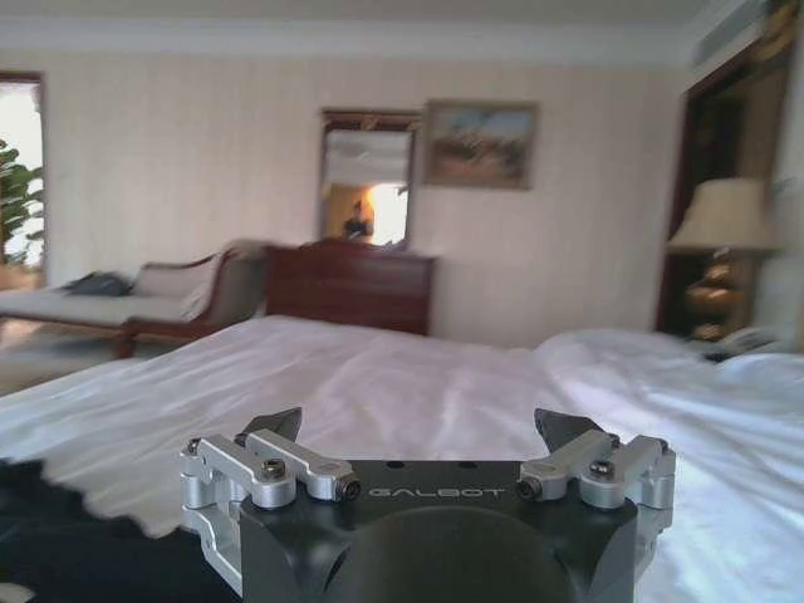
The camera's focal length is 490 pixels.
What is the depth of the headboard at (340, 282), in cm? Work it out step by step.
Physical size ≈ 109.1 cm
Endpoints: (267, 273), (429, 294)
Size in pixels = √((429 − 267)² + (294 − 273)²) = 163 px
Depth = focal length × physical size ÷ size in pixels = 490 × 109.1 ÷ 163 = 328.0 cm
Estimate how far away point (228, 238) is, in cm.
377.8
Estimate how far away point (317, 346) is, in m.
1.410
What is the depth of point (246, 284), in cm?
337.0
